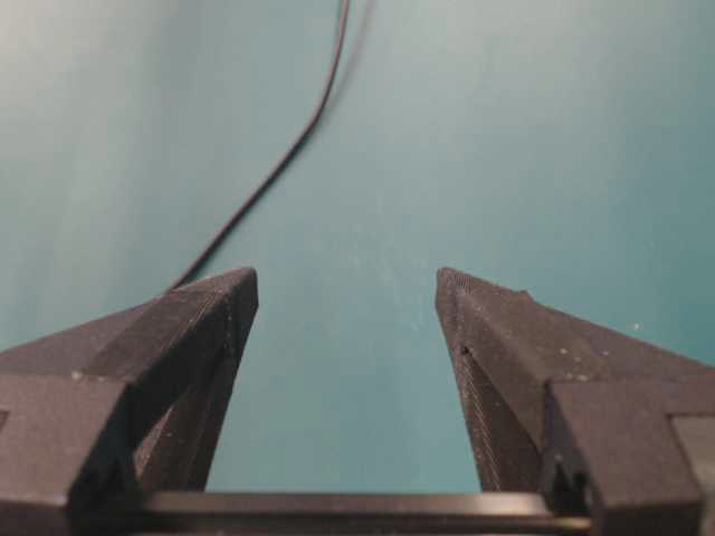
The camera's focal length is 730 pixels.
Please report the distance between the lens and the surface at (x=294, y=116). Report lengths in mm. approximately 372 millimeters
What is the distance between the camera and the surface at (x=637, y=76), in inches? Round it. approximately 15 inches
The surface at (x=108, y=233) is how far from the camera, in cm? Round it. approximately 33 centimeters
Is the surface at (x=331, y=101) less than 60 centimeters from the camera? yep
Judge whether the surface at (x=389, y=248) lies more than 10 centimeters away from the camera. yep
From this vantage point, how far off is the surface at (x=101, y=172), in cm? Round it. approximately 35 centimeters
